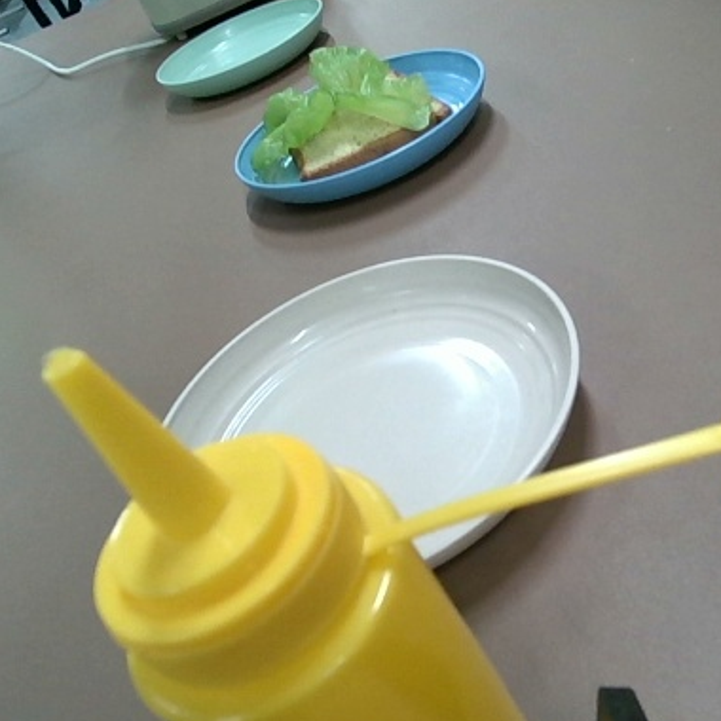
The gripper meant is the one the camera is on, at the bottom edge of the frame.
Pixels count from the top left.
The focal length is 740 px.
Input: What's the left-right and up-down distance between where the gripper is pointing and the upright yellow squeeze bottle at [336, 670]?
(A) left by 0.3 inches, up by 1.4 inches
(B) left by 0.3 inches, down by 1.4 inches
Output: A
